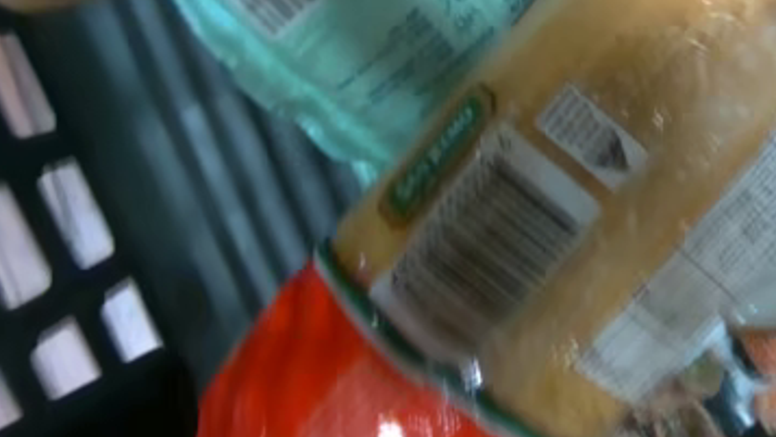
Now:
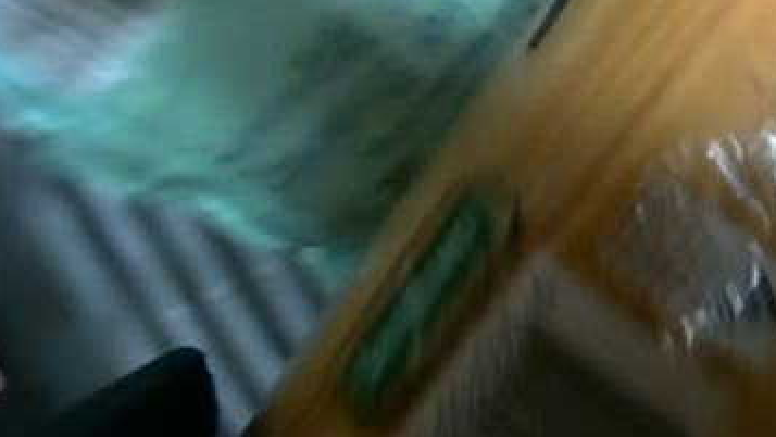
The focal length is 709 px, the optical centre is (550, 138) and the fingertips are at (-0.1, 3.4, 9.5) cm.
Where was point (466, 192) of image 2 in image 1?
[471, 95]
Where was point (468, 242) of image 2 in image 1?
[467, 121]
